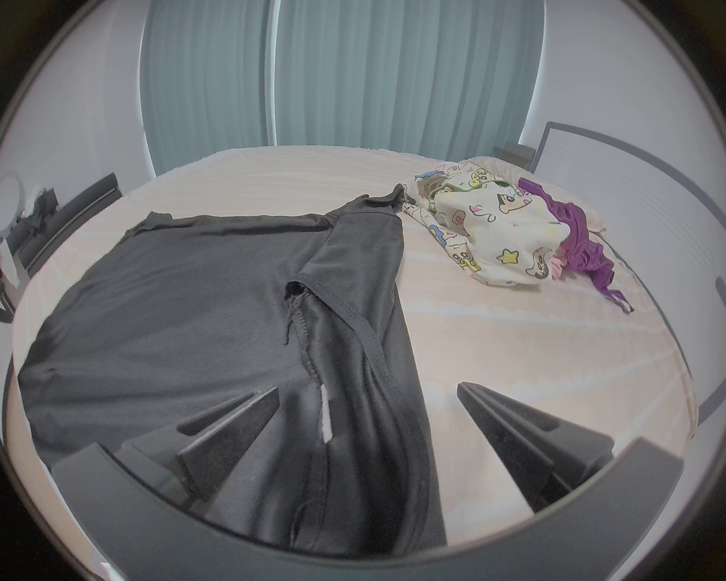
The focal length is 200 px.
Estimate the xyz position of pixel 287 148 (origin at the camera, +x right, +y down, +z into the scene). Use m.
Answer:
(-0.382, -0.727, 0.828)

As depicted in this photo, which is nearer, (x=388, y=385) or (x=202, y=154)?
(x=388, y=385)

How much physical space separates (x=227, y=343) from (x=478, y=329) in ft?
0.675

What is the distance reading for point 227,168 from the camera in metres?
0.520

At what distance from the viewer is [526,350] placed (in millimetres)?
143

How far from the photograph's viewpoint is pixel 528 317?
17.2 centimetres

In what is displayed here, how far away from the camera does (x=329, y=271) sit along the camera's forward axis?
17.5 centimetres

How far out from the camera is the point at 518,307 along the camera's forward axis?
0.180 m

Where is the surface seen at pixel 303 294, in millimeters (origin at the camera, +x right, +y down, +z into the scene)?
(-49, 3, 159)

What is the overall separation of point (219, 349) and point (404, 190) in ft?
1.091

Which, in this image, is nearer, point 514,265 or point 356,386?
point 356,386

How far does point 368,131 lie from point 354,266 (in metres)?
1.417

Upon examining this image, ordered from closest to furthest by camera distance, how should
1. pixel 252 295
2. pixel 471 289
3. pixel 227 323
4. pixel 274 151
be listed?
1. pixel 227 323
2. pixel 252 295
3. pixel 471 289
4. pixel 274 151

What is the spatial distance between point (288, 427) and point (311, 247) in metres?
0.171

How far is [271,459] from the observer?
0.080 m

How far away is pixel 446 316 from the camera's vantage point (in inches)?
6.49

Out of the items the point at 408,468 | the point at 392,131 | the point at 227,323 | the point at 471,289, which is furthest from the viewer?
the point at 392,131

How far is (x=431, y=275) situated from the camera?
201 mm

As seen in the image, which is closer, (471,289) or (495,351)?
(495,351)

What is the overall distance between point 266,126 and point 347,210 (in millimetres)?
1545

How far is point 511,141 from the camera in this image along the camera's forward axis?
1020 mm

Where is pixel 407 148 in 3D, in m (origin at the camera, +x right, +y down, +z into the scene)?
(0.317, -1.001, 1.169)

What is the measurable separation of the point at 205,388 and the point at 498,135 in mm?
1886
